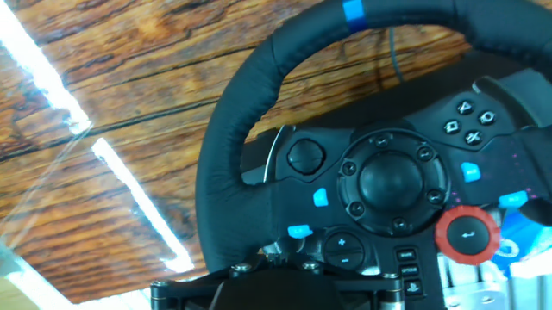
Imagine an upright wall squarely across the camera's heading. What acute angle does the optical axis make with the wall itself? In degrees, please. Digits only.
35
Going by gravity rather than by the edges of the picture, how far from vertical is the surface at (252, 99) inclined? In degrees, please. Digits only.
56
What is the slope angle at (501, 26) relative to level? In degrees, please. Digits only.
34
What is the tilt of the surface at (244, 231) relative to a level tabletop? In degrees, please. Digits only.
48
